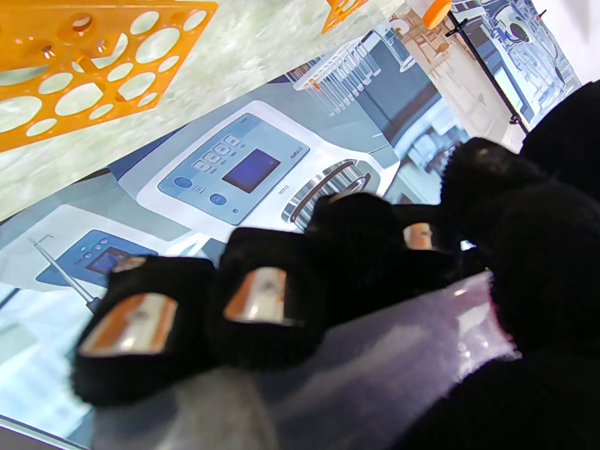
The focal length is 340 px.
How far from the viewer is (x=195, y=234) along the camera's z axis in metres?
0.64

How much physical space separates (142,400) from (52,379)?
0.55m

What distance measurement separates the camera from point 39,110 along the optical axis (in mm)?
183

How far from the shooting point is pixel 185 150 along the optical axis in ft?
2.28

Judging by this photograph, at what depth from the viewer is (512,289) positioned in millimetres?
61

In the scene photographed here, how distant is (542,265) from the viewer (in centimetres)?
5.8

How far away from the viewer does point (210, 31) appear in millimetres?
342

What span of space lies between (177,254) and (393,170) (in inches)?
27.82

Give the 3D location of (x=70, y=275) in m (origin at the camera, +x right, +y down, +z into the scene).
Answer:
(-0.339, 0.075, 0.527)

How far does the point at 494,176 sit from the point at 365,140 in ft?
3.29

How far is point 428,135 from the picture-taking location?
1196mm

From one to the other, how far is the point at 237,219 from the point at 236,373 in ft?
2.10

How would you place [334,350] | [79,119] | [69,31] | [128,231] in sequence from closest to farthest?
[334,350] → [69,31] → [79,119] → [128,231]

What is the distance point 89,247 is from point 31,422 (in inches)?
9.47

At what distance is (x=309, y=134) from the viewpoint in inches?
35.79

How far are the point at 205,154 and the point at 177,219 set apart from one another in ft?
0.52

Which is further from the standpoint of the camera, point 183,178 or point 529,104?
point 529,104

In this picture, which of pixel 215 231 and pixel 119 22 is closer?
pixel 119 22

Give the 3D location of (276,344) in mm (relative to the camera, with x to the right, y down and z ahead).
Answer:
(-4, 22, 63)

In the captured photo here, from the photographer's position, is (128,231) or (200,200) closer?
(128,231)

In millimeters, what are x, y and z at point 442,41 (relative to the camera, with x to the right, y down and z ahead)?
(1006, -1290, 2330)

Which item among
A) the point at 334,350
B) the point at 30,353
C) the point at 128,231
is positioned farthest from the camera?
the point at 128,231

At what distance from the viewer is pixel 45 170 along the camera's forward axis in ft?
1.20
